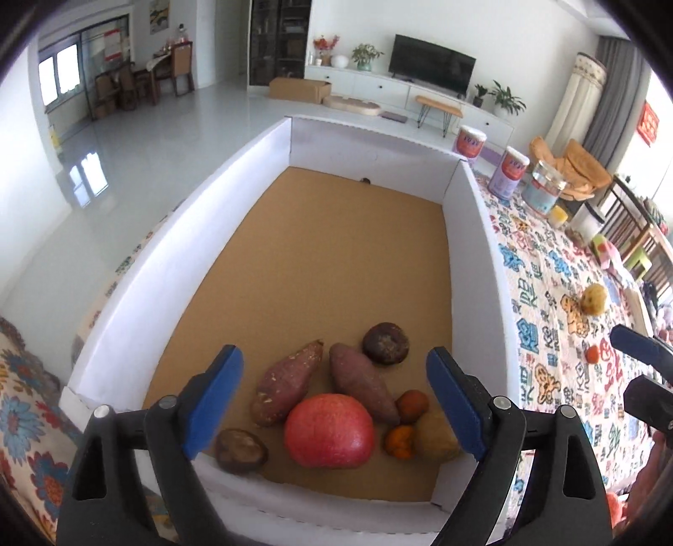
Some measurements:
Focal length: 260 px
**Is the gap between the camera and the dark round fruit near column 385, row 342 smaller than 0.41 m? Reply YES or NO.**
YES.

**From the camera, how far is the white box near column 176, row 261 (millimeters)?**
210 mm.

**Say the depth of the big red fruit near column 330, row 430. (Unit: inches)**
5.7 in.

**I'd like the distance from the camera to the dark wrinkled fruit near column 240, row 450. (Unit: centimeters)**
15.6 cm.

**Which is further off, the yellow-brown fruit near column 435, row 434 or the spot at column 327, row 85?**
The spot at column 327, row 85.

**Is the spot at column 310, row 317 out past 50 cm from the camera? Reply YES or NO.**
NO.

